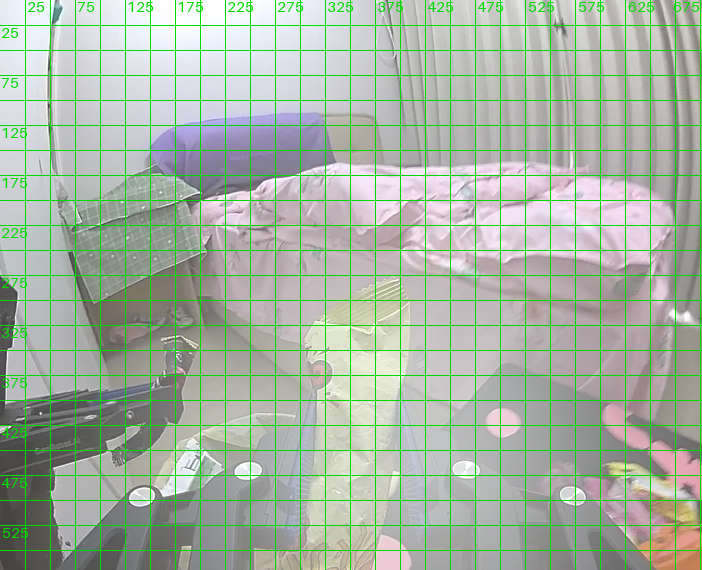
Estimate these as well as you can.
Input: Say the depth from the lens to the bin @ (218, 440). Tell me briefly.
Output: Approximately 37 centimetres.
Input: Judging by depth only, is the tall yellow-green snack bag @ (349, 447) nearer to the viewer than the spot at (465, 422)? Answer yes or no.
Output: yes
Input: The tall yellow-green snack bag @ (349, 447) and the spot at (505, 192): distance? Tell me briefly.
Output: Straight line: 92 centimetres.
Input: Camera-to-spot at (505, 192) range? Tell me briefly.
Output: About 86 centimetres.
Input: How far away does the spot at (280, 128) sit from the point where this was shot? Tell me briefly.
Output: Estimated at 202 centimetres.
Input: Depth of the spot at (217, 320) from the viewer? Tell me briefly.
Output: Estimated at 182 centimetres.
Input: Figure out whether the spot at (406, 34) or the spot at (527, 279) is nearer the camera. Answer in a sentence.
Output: The spot at (527, 279) is in front.
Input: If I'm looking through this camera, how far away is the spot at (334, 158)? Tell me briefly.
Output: About 224 centimetres from the camera.
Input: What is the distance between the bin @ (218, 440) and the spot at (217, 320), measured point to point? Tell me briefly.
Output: Close to 155 centimetres.
